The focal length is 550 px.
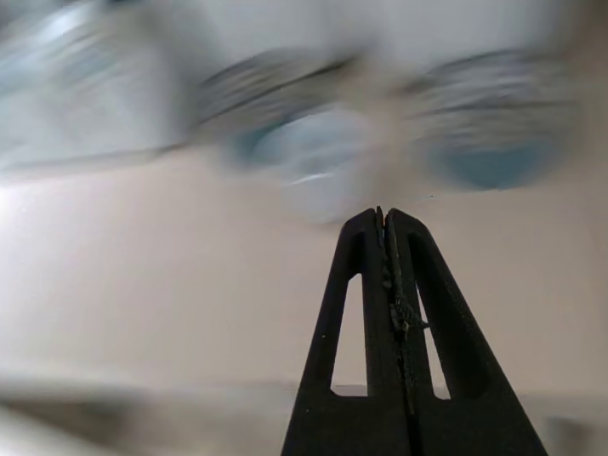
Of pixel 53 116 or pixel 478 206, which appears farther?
pixel 53 116

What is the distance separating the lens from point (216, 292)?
1.672ft

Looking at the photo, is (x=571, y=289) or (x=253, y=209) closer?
(x=571, y=289)

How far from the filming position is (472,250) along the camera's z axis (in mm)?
447

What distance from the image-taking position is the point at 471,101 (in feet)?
1.568

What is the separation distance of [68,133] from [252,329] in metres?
0.322

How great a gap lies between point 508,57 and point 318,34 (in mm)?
194

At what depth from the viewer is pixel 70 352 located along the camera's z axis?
52.5 cm

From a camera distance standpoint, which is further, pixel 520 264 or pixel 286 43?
pixel 286 43

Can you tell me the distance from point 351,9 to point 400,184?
19.9 centimetres

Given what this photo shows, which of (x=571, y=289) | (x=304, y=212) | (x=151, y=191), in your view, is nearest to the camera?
(x=571, y=289)

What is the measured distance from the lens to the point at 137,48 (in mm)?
582

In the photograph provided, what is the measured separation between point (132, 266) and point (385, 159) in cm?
27.4

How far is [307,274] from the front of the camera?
48.6 centimetres

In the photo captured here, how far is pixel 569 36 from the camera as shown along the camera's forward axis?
0.532 m

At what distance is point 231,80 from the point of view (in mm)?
611

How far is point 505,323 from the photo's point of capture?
15.79 inches

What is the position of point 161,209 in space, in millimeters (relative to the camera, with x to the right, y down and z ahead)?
(-150, -19, 598)

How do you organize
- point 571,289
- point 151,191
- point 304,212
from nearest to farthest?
point 571,289 → point 304,212 → point 151,191

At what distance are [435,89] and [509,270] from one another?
18.1 centimetres

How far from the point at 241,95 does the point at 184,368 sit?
0.285m

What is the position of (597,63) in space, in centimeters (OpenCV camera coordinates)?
(27.8, -15.6, 51.0)

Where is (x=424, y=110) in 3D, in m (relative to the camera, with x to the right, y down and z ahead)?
(0.123, -0.119, 0.556)
